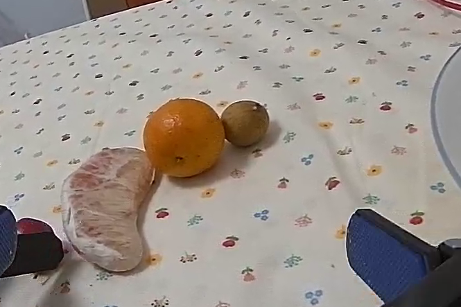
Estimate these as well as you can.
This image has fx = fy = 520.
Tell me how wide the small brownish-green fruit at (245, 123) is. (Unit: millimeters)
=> 26 mm
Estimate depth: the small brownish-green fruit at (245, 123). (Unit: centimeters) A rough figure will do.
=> 28 cm
